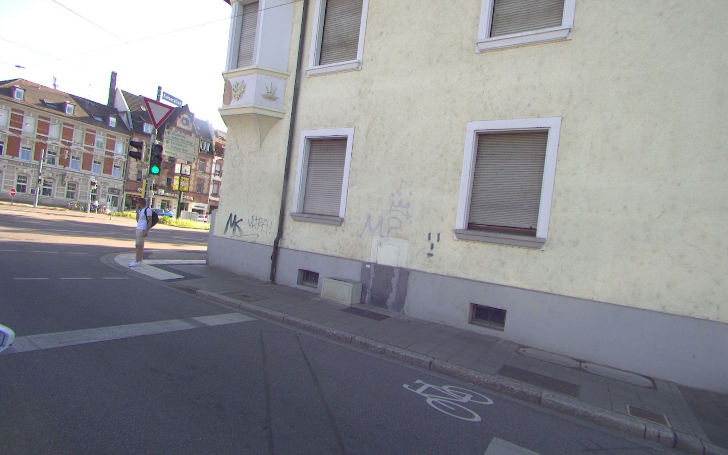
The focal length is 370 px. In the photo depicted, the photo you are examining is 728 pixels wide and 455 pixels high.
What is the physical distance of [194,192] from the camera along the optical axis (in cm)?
6320

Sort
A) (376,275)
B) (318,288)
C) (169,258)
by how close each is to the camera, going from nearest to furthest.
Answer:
(376,275)
(318,288)
(169,258)

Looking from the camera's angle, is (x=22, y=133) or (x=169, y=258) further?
(x=22, y=133)

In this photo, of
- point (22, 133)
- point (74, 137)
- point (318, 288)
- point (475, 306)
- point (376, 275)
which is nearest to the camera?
point (475, 306)

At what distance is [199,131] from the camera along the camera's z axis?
66.4 meters

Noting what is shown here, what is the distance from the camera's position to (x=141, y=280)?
8100 mm

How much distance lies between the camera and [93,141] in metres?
50.7

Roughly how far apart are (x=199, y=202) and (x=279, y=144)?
203 feet

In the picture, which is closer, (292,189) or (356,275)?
(356,275)

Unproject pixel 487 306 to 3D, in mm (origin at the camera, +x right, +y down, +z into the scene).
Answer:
(2091, 1136, 6420)

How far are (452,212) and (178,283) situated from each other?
19.6 ft

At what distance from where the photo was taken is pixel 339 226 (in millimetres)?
8180

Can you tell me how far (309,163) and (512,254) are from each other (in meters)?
5.06

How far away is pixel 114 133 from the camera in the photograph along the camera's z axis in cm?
5229

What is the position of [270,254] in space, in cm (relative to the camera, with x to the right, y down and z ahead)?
(-234, 41, 917)

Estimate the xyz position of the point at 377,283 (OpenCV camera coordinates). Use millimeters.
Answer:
(248, 886, 7542)

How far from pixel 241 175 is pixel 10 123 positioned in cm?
5188

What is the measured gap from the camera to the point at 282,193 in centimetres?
915

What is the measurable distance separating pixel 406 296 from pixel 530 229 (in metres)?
2.51

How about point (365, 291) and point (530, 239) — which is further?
point (365, 291)

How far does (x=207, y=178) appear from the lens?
65866 millimetres

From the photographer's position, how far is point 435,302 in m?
6.91

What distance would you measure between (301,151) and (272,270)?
282 centimetres
